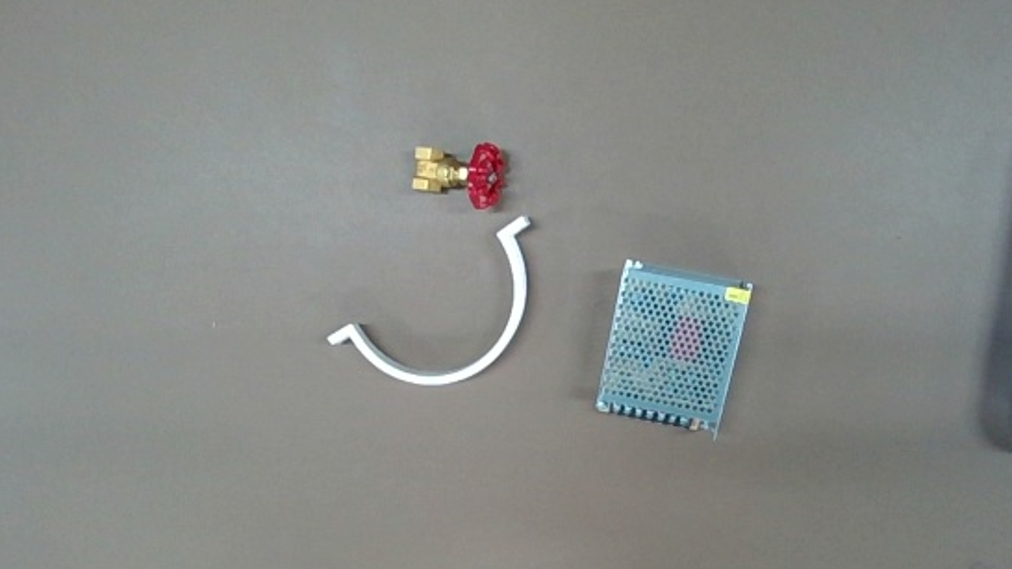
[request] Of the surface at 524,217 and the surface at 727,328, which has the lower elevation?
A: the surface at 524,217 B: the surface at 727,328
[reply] A
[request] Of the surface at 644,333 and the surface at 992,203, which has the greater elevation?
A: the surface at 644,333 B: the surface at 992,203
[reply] A
